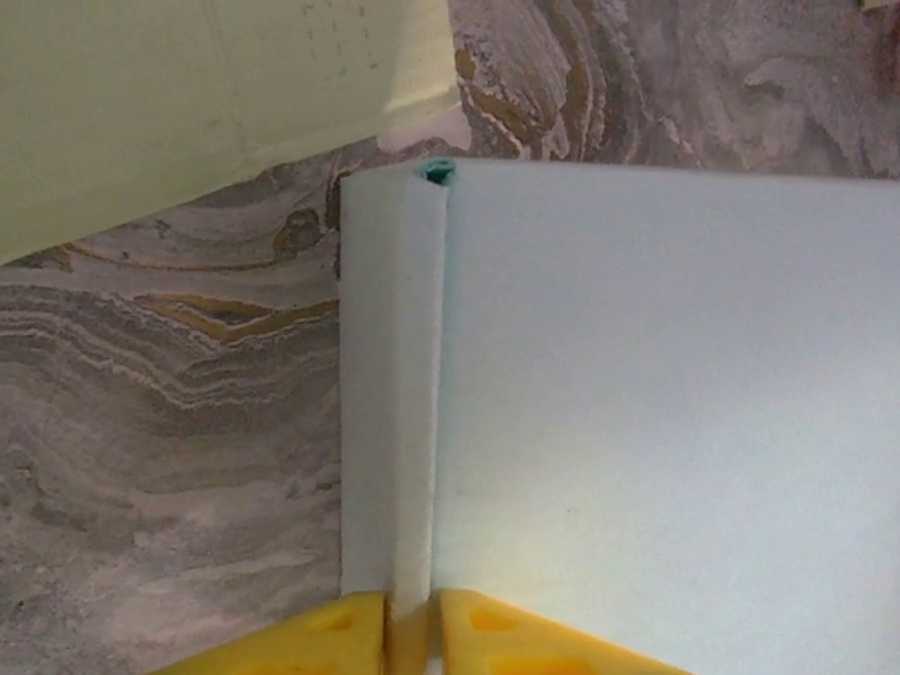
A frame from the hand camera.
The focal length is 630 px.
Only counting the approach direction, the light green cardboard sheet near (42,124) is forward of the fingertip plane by 19 millimeters.
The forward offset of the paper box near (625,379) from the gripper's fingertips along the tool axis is 16 millimeters.
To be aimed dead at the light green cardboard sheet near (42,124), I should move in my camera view up.
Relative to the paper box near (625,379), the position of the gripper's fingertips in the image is lower.
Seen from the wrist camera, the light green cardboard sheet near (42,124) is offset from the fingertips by 48 millimeters left.
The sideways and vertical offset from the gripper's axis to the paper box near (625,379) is 32 millimeters right and 33 millimeters up.
